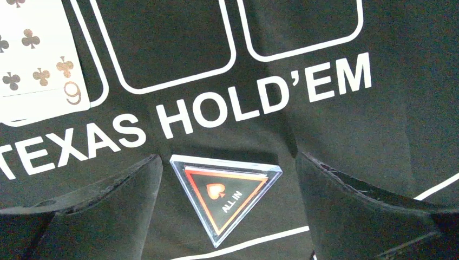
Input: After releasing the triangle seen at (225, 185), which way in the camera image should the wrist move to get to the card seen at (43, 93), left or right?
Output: left
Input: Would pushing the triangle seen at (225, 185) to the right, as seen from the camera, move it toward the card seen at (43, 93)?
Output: no
